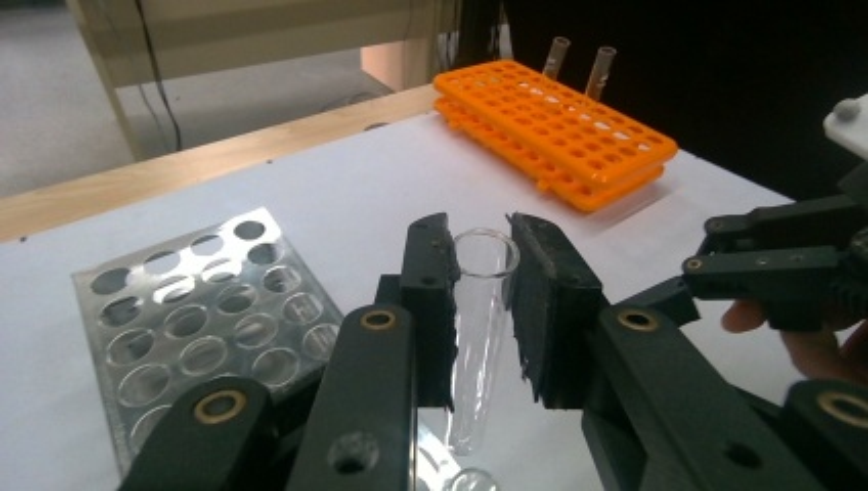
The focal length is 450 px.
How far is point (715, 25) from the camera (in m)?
0.93
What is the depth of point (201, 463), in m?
0.05
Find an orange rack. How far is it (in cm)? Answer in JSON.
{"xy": [586, 150], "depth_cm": 40.1}
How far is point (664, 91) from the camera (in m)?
1.08
